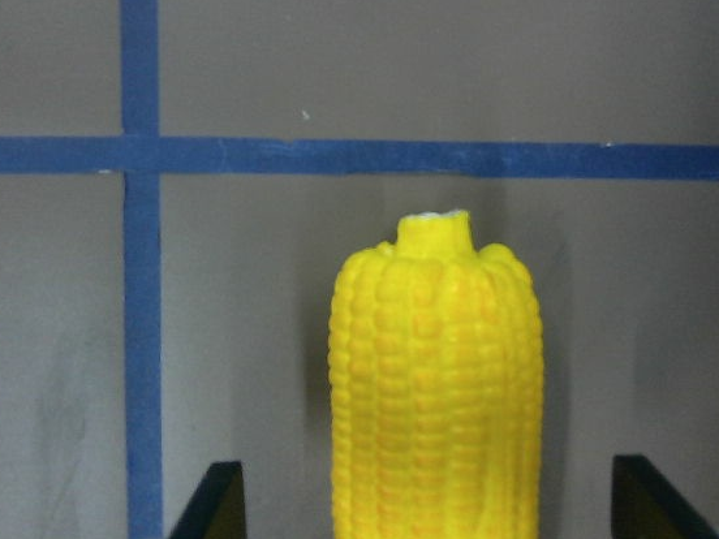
distance camera to the point at (271, 125) - 16 centimetres.
which nearer the point at (30, 455) vs the point at (407, 353) - The point at (407, 353).
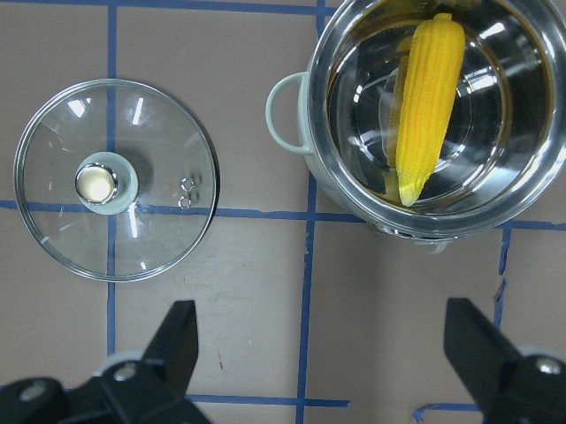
distance camera to the point at (253, 345) - 50 centimetres.
which nearer the point at (239, 409) vs the point at (409, 172) - The point at (409, 172).
